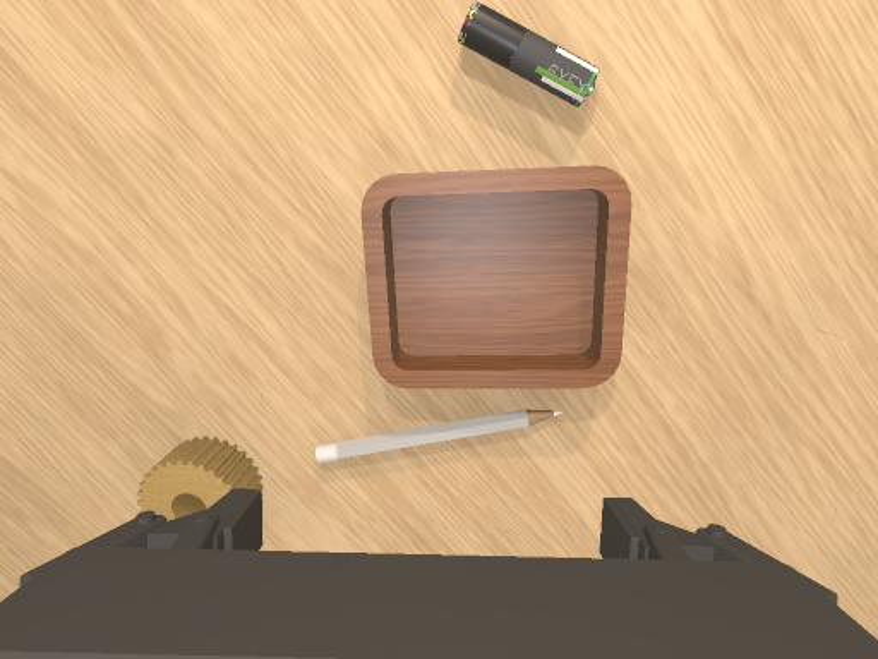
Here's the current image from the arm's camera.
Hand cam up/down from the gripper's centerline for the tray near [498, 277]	up
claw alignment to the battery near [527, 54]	right: 3 cm / up: 15 cm
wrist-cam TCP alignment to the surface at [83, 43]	left: 14 cm / up: 17 cm
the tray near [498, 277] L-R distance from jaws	right: 3 cm
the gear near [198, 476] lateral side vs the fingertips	left
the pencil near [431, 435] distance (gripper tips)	7 cm
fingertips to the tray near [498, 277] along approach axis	6 cm
